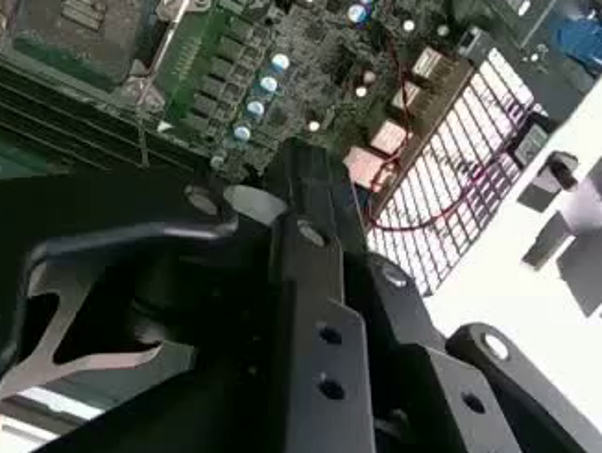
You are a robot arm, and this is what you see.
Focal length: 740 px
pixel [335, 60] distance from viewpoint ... 35.0 centimeters
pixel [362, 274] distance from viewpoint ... 12.2 centimeters
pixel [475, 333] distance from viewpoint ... 12.0 centimeters
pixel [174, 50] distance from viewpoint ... 34.5 centimeters
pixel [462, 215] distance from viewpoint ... 25.1 centimeters
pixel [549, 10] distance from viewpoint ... 23.3 centimeters
